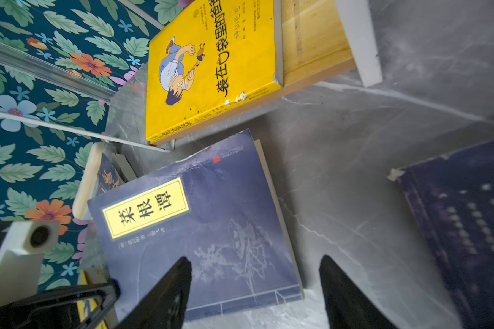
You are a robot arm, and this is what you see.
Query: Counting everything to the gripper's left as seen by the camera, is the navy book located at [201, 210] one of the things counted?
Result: Yes
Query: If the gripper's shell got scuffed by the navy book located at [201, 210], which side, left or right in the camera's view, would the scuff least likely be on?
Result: Right
